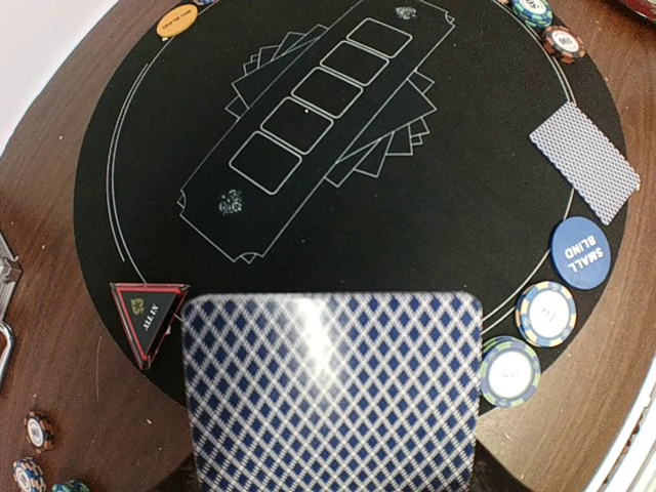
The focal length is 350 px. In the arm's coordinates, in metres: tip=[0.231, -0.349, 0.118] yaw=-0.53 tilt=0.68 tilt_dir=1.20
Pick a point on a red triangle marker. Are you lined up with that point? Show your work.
Red triangle marker: at (149, 306)
Going straight down, the gripper lands at: (340, 435)
Error right in the image ≈ -0.146 m
Error up in the image ≈ 0.045 m
Image right, in the arm's axes = (cos(yaw), sin(yaw)) = (cos(-0.53), sin(-0.53)) = (0.863, -0.506)
Image up, in the arm's axes = (-sin(yaw), cos(yaw)) = (0.506, 0.863)
Move = error right · image right + error up · image up = -0.146 · (0.863, -0.506) + 0.045 · (0.506, 0.863) = (-0.103, 0.113) m
New position = tip + move = (0.231, -0.349) + (-0.103, 0.113) = (0.128, -0.236) m
Distance to move = √((-0.103)² + 0.113²) = 0.153 m
Lined up (within 0.02 m)? 0.153 ≥ 0.02, so no
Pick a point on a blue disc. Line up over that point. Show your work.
Blue disc: at (579, 245)
Going straight down, the gripper lands at: (340, 435)
Error right in the image ≈ 0.145 m
Error up in the image ≈ 0.081 m
Image right, in the arm's axes = (cos(yaw), sin(yaw)) = (cos(-0.53), sin(-0.53)) = (0.863, -0.506)
Image up, in the arm's axes = (-sin(yaw), cos(yaw)) = (0.506, 0.863)
Move = error right · image right + error up · image up = 0.145 · (0.863, -0.506) + 0.081 · (0.506, 0.863) = (0.166, -0.003) m
New position = tip + move = (0.231, -0.349) + (0.166, -0.003) = (0.397, -0.352) m
Distance to move = √(0.166² + (-0.003)²) = 0.166 m
Lined up to begin with (within 0.02 m)? 0.166 ≥ 0.02, so no
